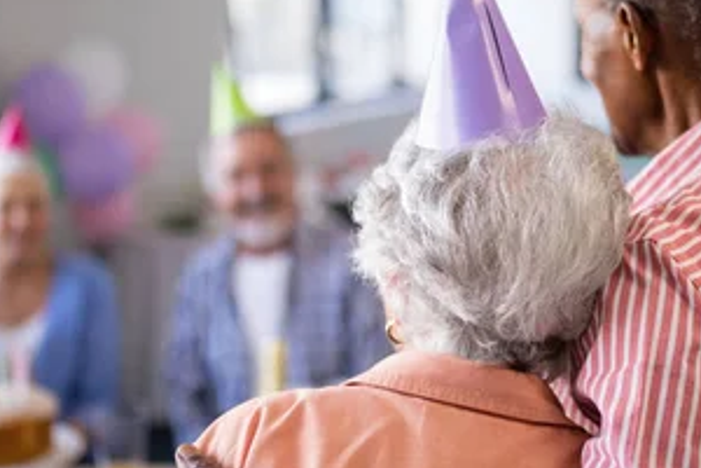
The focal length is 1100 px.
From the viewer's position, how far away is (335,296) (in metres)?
2.77

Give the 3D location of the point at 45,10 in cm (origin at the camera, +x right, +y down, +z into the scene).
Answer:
(-118, -86, 429)

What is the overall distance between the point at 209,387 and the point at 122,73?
222 cm

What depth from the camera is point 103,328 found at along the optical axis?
277 cm

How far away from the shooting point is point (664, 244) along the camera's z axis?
904 mm

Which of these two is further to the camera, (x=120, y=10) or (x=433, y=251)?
(x=120, y=10)

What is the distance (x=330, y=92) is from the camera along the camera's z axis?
8064 mm

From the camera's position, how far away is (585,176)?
889 mm

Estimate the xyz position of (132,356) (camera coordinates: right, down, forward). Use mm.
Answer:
(-911, 513, 4627)

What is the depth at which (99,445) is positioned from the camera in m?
1.93

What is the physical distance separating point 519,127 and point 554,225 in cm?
10

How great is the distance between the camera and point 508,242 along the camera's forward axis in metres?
0.87

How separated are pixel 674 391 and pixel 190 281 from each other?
2.12 metres

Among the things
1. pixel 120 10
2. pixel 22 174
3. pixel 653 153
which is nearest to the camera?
pixel 653 153

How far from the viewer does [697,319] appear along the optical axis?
33.7 inches

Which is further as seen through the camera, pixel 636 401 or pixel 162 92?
pixel 162 92

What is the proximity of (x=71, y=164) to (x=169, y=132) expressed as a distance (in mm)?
1234

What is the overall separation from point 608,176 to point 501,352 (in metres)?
0.17

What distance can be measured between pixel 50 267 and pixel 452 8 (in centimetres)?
205

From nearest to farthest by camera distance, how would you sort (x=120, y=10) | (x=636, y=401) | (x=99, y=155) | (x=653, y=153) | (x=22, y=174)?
(x=636, y=401)
(x=653, y=153)
(x=22, y=174)
(x=99, y=155)
(x=120, y=10)

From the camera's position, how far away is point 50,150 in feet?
13.1

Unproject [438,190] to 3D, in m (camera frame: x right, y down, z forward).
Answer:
(0.07, -0.03, 0.89)
